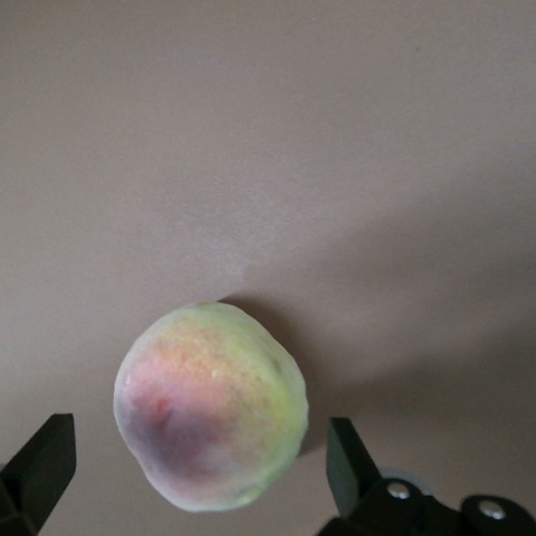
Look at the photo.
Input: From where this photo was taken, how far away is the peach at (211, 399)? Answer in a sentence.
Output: The z-distance from the camera to the peach at (211, 399) is 14.5 cm.
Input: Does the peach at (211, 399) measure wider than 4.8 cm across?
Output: Yes
